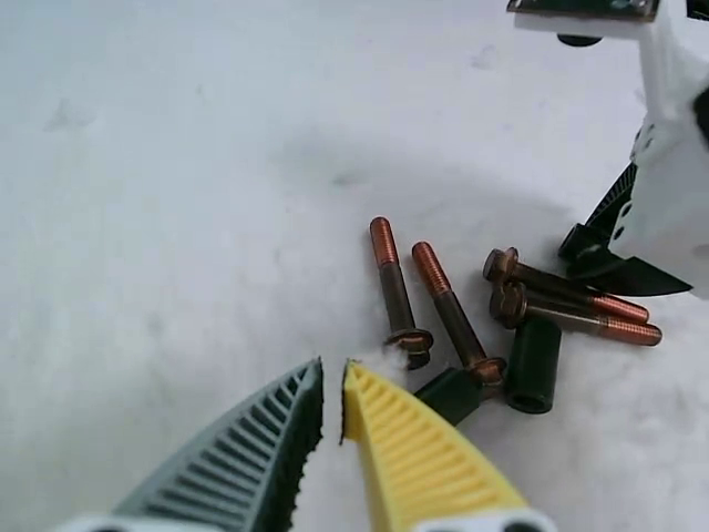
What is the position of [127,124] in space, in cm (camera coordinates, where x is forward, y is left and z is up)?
(30.9, 14.1, 8.8)

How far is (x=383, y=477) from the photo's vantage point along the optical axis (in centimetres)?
9.4

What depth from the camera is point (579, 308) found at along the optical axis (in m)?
0.24

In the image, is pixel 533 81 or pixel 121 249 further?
pixel 533 81

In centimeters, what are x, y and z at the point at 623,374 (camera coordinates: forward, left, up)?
(23.2, -12.3, -4.9)

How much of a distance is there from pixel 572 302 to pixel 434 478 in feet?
0.56

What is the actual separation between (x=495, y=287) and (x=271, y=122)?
0.17 metres

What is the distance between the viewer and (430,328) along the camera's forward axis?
23.8cm

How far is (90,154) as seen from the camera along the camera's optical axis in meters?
0.29

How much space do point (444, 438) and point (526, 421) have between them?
0.423ft

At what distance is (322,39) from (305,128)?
0.328ft

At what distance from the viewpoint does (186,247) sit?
10.10 inches

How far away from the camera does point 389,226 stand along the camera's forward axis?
10.41 inches

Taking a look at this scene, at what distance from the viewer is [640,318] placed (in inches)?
9.27

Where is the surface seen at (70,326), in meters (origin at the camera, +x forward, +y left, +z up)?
(0.228, 0.130, -0.027)

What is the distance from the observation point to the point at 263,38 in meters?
0.37

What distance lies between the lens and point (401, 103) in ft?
1.09

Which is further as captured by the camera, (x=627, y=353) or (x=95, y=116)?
(x=95, y=116)

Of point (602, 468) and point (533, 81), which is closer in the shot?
point (602, 468)

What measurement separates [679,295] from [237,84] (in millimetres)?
293

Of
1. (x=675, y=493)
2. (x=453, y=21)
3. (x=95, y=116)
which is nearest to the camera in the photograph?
(x=675, y=493)

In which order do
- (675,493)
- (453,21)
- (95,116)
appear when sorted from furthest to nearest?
(453,21) > (95,116) > (675,493)

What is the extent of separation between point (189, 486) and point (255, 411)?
2.3 centimetres
